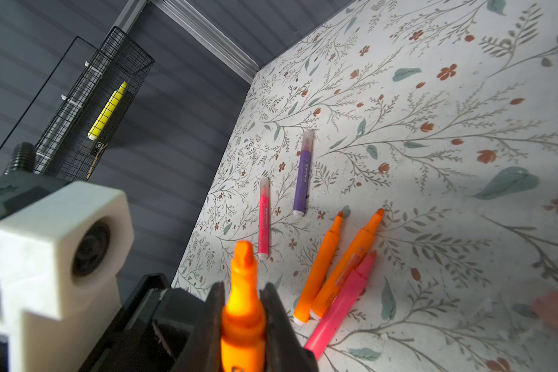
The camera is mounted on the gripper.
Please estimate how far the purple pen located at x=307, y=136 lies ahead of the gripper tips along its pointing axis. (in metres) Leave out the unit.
0.281

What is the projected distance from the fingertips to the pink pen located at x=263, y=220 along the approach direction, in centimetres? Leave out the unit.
22.1

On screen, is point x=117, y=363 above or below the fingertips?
below

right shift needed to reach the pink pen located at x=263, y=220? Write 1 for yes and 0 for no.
1

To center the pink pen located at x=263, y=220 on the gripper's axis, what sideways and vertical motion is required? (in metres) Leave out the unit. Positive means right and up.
(0.025, -0.135)

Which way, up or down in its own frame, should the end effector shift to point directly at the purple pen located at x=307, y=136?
down

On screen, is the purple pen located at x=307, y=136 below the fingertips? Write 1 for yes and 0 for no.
0

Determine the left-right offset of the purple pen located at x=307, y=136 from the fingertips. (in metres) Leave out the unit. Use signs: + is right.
0.096

